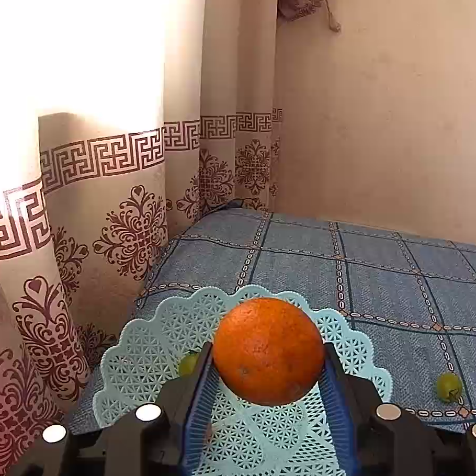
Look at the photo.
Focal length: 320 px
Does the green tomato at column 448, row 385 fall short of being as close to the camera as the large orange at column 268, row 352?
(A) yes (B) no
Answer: (A)
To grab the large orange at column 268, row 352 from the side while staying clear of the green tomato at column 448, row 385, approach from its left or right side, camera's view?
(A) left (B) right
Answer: (A)
